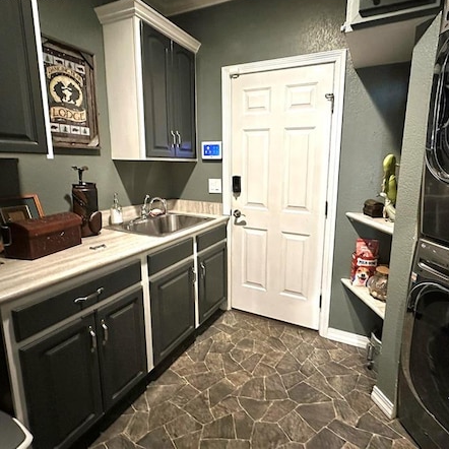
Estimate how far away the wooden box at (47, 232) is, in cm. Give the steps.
Edge pixels: (4, 245), (81, 231)
Real size ≈ 37.9 cm
Size in the image = √((81 − 4)² + (245 − 231)²) = 78 px
Focal length ≈ 260 px
Distance = focal length × real size ÷ size in the image = 260 × 37.9 ÷ 78 = 126.3 cm
